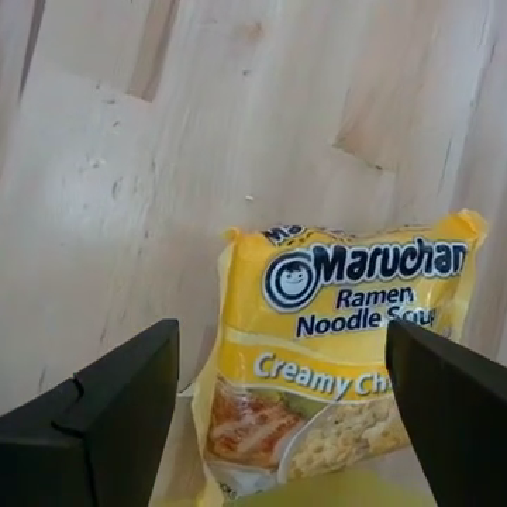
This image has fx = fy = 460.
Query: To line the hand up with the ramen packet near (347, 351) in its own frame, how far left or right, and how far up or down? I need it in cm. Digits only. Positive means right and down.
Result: 2.9, 4.0
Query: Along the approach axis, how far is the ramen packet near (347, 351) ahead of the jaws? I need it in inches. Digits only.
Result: 2.3
